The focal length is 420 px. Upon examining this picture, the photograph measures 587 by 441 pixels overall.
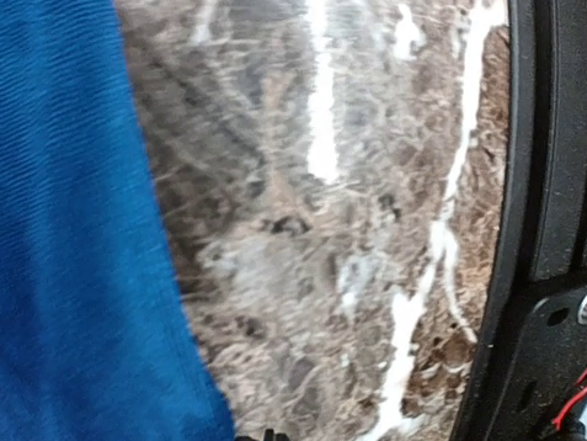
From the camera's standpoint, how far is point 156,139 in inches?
3.26

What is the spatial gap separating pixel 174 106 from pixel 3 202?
0.043 m

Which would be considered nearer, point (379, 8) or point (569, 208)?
point (379, 8)

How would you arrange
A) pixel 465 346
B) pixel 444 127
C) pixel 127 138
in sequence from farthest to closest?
pixel 465 346 > pixel 444 127 > pixel 127 138

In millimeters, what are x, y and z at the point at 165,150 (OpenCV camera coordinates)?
(-26, -15, 84)

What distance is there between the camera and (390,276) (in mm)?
108

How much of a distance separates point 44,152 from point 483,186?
10.7 cm

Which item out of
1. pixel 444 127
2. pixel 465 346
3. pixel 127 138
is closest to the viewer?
pixel 127 138

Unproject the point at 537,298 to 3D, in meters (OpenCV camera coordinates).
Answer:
(0.081, 0.025, 0.123)

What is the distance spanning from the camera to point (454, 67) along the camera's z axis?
94mm

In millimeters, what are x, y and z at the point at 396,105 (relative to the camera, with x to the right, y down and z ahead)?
(24, -26, 94)

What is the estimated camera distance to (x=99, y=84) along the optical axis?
0.240 feet

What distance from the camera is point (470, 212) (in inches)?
4.28

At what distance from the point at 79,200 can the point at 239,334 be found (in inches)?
1.99

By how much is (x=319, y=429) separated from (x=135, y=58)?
0.378 feet

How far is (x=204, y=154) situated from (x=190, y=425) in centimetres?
7.5

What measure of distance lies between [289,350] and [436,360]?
1.98 inches

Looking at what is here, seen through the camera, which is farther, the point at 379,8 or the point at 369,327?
the point at 369,327

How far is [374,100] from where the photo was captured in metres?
0.092

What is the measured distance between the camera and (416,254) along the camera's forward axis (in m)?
0.108

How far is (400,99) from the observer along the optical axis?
93mm

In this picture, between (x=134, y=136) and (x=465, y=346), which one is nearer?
(x=134, y=136)

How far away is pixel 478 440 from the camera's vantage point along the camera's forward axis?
143mm
